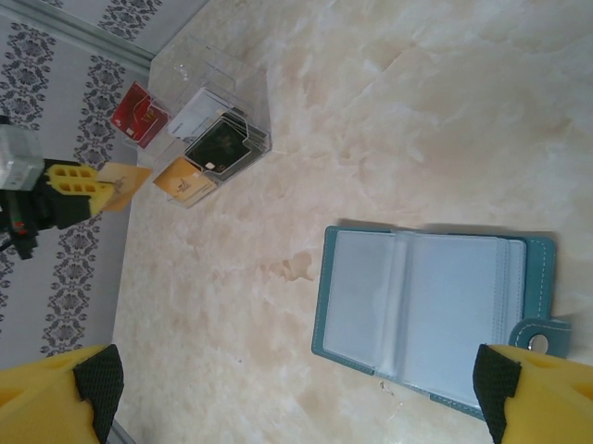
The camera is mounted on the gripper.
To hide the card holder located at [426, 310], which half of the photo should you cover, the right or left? right
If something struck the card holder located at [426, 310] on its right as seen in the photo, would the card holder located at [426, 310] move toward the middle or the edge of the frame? the middle
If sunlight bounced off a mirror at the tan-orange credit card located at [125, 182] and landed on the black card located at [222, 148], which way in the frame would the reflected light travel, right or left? right
